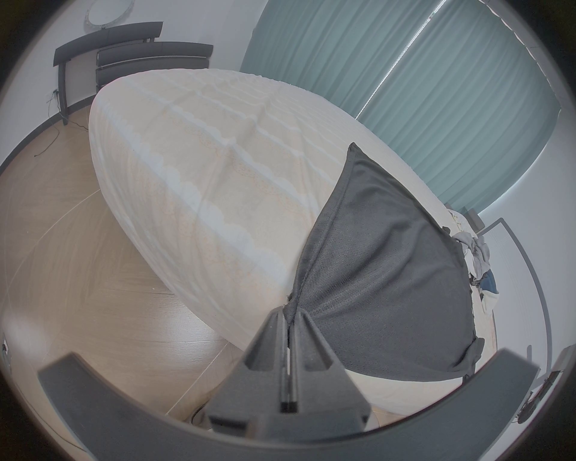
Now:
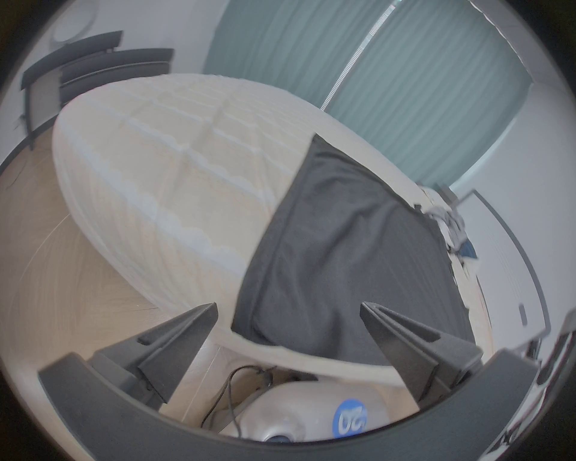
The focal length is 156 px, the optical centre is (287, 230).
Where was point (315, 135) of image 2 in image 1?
[353, 144]
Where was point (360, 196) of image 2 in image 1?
[395, 212]
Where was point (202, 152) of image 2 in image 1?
[247, 149]
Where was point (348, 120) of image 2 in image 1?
[381, 132]
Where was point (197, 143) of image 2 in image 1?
[242, 140]
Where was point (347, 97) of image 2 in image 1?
[382, 108]
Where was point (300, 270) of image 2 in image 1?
[338, 282]
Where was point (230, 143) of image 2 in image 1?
[274, 144]
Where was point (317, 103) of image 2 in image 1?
[352, 113]
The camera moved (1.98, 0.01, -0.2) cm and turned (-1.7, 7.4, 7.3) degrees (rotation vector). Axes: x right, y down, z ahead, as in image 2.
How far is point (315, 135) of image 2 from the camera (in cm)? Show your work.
Same point in image 1: (353, 144)
Lens distortion: too large to triangulate
Depth ≈ 36.0 cm
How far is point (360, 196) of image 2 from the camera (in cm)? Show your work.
Same point in image 1: (395, 212)
Lens distortion: too large to triangulate
Depth ≈ 25.9 cm
